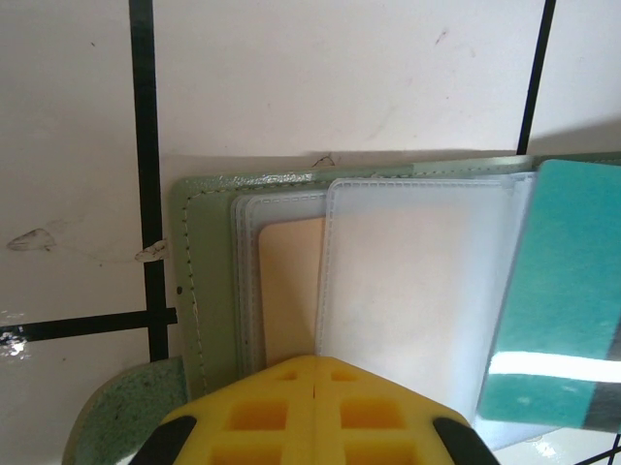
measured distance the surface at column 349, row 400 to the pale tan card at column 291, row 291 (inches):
1.1
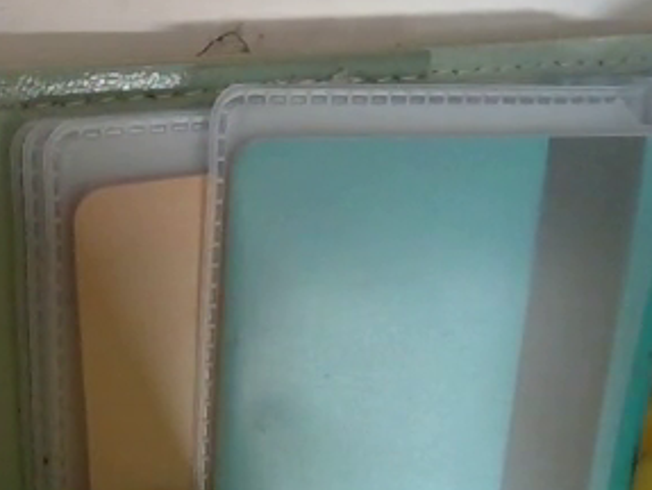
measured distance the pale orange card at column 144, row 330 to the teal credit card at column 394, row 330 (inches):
1.0
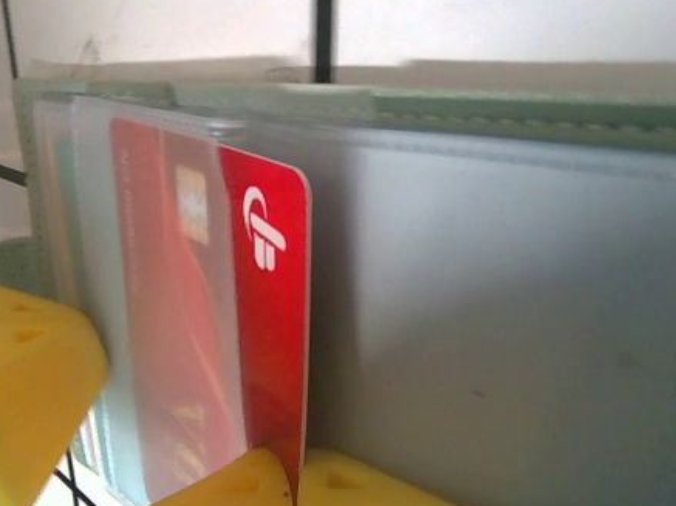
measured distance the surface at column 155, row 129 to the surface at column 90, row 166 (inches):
1.1
